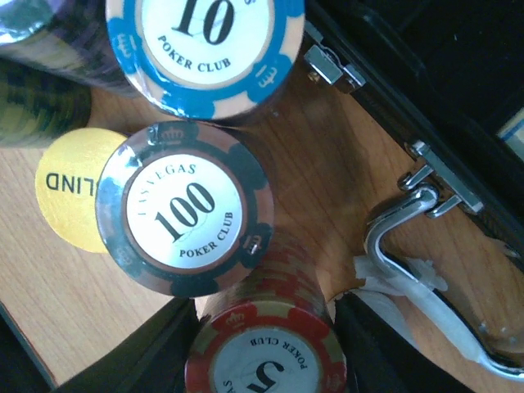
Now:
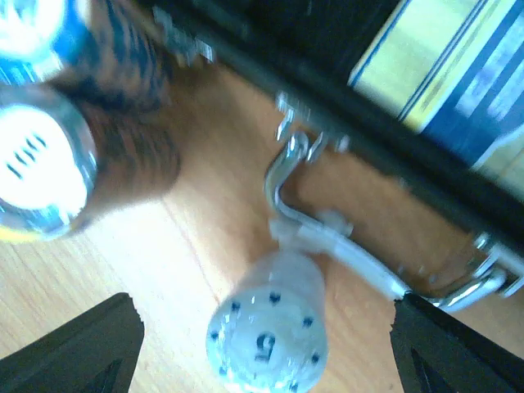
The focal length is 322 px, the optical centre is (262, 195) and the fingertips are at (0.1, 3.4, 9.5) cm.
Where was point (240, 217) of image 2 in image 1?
[336, 253]
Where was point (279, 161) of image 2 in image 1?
[399, 210]
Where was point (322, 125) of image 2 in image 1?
[461, 189]
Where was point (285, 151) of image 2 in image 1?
[407, 201]
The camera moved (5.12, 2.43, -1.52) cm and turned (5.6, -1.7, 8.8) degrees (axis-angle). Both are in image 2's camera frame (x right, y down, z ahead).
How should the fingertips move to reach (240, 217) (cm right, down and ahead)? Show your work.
Same point in image 1: (336, 253)
Lens distortion: small
With the camera's turn undone = (336, 253) rotated by (-5.6, 1.7, -8.8) degrees = (358, 273)
Shift in x = 358 - 240 = 118 px
Pixels from centre = 358 - 262 = 96 px
Depth = (focal length * move right - pixels from centre * move ahead) / shift = (322 * 5.12 - 96 * (-1.52)) / 118 = (1648.64 - (-145.92)) / 118 = 1794.56 / 118 = 15.2 cm
Right of the camera = (x - centre x) * depth / focal length = (240 - 262) * 15.2 / 322 = -1.0 cm
Down from the camera = (y - centre y) * depth / focal length = (217 - 195) * 15.2 / 322 = 1.0 cm
From the fingertips = (right, down, depth) - fingertips = (-1.0, 1.0, 15.2) - (0.1, 3.4, 9.5) = (-1.1, -2.4, 5.7) cm
Would closing now pinch that exact spot? no
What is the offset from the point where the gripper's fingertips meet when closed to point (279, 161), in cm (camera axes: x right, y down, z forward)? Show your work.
Same point in image 1: (399, 210)
Lens distortion: small
With the camera's turn undone = (399, 210) rotated by (-5.6, 1.7, -8.8) degrees = (414, 220)
Shift in x = 414 - 279 = 135 px
Pixels from centre = 414 - 262 = 152 px
Depth = (focal length * move right - pixels from centre * move ahead) / shift = (322 * 5.12 - 152 * (-1.52)) / 135 = (1648.64 - (-231.04)) / 135 = 1879.68 / 135 = 13.9 cm
Right of the camera = (x - centre x) * depth / focal length = (279 - 262) * 13.9 / 322 = 0.7 cm
Down from the camera = (y - centre y) * depth / focal length = (161 - 195) * 13.9 / 322 = -1.5 cm
From the fingertips = (right, down, depth) - fingertips = (0.7, -1.5, 13.9) - (0.1, 3.4, 9.5) = (0.6, -4.9, 4.4) cm
Would closing now pinch that exact spot? no
